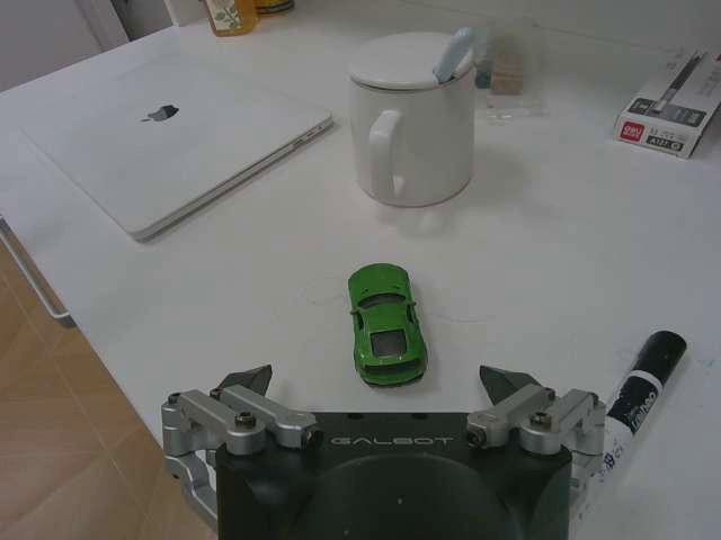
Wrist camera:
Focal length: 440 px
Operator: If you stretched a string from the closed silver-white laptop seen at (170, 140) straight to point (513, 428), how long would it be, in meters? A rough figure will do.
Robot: Close to 0.40m.
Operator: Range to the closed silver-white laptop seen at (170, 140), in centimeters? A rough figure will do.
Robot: That's 41cm.
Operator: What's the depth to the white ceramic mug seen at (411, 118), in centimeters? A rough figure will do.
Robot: The camera is 28cm from the white ceramic mug seen at (411, 118).
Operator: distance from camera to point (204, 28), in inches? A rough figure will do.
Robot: Depth: 25in.
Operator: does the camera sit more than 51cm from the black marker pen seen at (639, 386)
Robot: no
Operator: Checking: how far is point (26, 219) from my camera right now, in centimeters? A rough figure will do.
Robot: Maybe 37cm.
